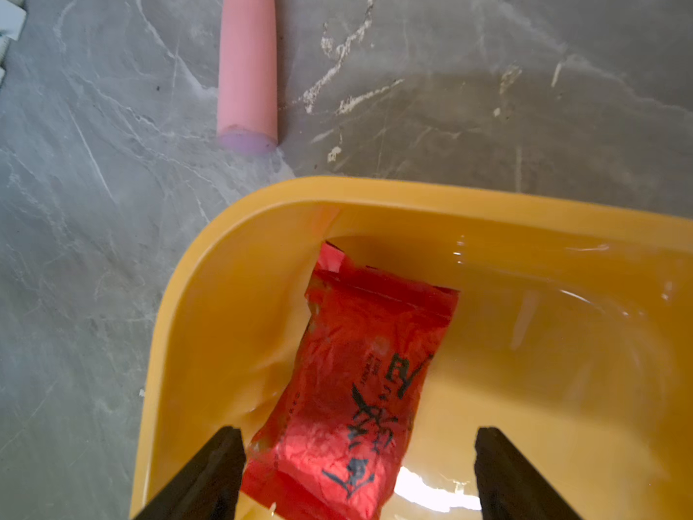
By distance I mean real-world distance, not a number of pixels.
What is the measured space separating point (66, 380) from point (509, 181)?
0.878 feet

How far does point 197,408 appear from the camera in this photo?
119 mm

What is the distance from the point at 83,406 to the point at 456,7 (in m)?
0.280

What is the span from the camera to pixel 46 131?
0.685 ft

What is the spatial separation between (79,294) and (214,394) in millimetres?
138

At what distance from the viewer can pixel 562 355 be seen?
12.1 cm

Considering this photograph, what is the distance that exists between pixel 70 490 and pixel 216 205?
19.1cm

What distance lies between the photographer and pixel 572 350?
0.120 meters

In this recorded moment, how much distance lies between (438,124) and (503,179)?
3.4 cm

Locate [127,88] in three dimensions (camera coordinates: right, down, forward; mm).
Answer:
(-125, -91, 189)

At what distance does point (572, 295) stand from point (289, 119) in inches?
5.46

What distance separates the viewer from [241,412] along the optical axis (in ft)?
0.457

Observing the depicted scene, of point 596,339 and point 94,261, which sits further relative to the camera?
point 94,261

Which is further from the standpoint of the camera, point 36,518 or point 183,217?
point 36,518

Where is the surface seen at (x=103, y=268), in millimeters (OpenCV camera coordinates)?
(-143, 4, 195)

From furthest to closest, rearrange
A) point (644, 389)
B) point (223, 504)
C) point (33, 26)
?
point (33, 26) > point (644, 389) > point (223, 504)

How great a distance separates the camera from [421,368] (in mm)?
115

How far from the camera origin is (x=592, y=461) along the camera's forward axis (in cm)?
11.9

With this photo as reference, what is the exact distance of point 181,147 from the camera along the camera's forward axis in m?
0.178

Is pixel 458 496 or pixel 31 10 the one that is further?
pixel 31 10

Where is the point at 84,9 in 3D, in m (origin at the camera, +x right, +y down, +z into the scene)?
(-0.157, -0.140, 0.198)

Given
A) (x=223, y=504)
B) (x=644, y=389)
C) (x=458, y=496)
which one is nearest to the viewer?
(x=223, y=504)

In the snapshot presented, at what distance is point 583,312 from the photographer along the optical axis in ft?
0.391
